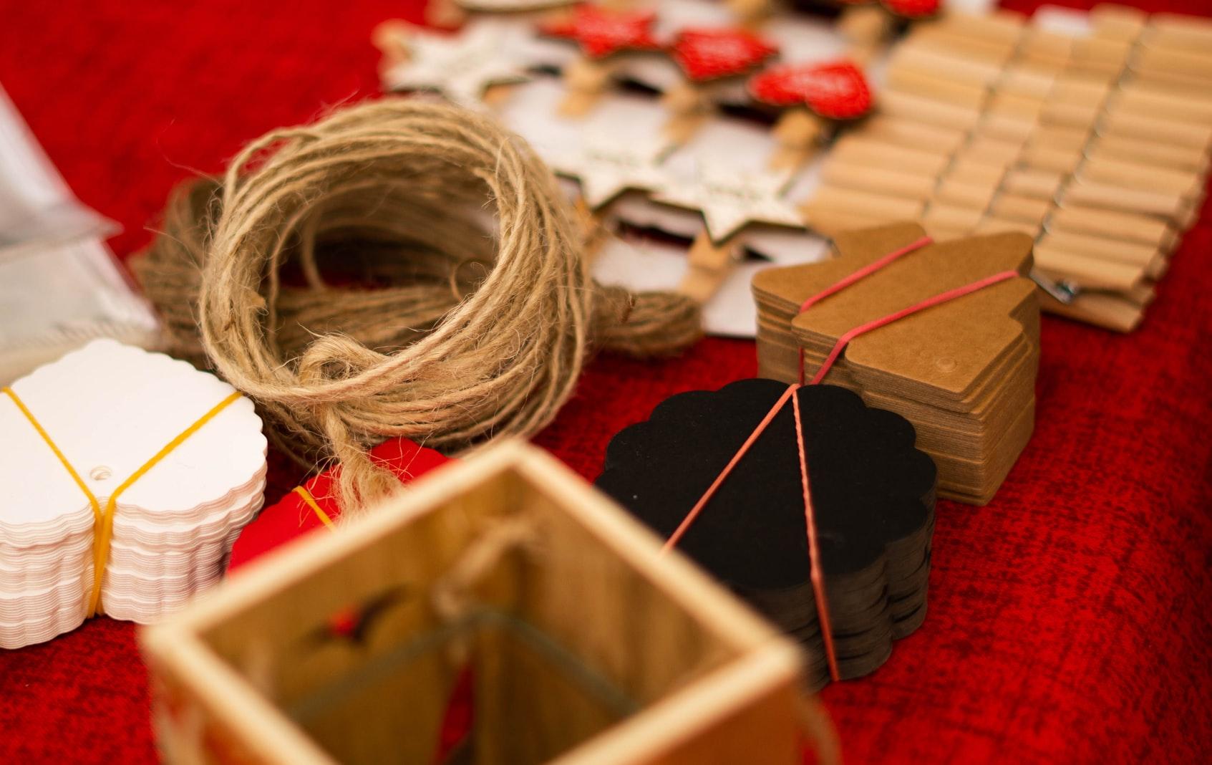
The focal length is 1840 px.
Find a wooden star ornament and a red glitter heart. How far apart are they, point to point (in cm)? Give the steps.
Wooden star ornament: at (732, 199), depth ≈ 43.6 cm
Red glitter heart: at (816, 89), depth ≈ 46.3 cm
Difference across the image ≈ 3.8 cm
Depth difference = 46.3 - 43.6 = 2.7 cm
Distance = sqrt(difference across the image^2 + depth difference^2) = sqrt(3.8^2 + 2.7^2) = 4.7 cm
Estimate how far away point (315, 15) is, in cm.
53.0
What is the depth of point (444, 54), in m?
0.487
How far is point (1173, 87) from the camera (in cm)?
46.6
